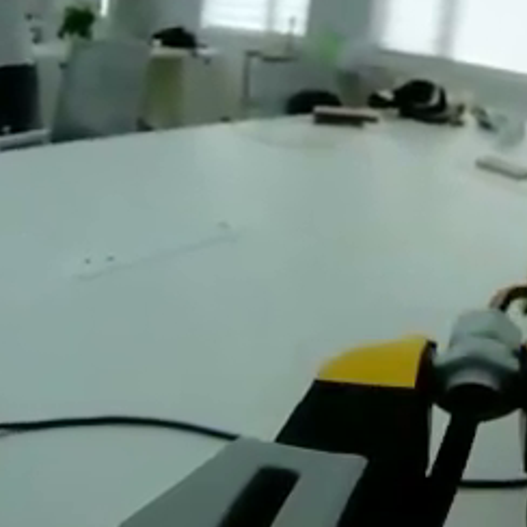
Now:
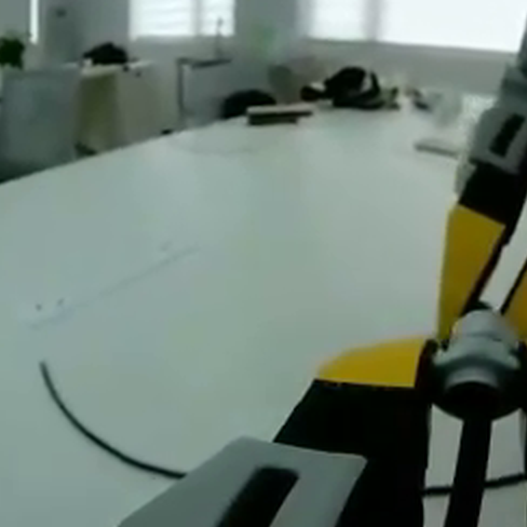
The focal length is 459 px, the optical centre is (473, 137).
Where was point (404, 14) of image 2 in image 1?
[476, 34]
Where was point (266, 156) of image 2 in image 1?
[327, 154]
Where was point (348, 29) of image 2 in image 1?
[420, 42]
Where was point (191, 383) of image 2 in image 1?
[230, 351]
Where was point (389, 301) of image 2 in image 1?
[436, 303]
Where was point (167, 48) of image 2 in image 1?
[237, 39]
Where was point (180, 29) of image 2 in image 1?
[252, 23]
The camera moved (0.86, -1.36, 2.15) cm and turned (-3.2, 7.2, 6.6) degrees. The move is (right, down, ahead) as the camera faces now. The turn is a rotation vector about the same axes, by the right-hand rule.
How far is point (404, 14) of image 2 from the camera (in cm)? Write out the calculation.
Same point in image 1: (476, 34)
Lens distortion: small
With the camera's turn undone = (476, 34) rotated by (3.2, -7.2, -6.6) degrees = (404, 9)
Shift in y = 9 − 14 = -5 px, too small to triangulate
Depth ≈ 256.0 cm
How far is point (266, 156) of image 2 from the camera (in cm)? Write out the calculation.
Same point in image 1: (327, 154)
Lens distortion: too large to triangulate
Depth ≈ 102.1 cm
